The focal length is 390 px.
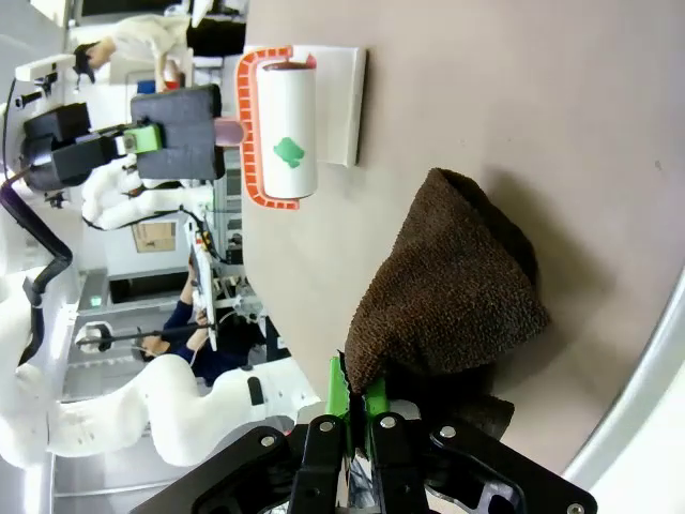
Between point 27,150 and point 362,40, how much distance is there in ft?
1.199

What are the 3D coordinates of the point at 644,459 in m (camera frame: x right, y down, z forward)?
(0.141, 0.091, 0.126)

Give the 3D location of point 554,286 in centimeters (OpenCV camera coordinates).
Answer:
(10.8, 1.1, 17.9)

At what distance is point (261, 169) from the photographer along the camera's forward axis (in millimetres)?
315

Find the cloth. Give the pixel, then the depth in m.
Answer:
(448,289), 0.135 m

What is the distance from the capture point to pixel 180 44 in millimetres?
1559

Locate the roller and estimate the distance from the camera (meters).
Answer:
[287,129], 0.292 meters

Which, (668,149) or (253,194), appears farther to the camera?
(253,194)

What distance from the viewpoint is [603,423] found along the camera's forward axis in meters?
0.127

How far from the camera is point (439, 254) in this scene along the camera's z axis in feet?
0.489

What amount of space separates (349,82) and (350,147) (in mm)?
56

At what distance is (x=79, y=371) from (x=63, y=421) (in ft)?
13.047

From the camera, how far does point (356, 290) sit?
0.376 m

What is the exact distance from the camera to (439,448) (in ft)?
0.292

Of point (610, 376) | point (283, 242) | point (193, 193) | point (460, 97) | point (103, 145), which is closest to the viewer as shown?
point (610, 376)

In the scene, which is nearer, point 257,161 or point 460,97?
point 460,97

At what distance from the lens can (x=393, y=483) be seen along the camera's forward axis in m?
0.076

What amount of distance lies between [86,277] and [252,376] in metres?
5.592

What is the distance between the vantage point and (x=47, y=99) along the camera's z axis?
306 mm
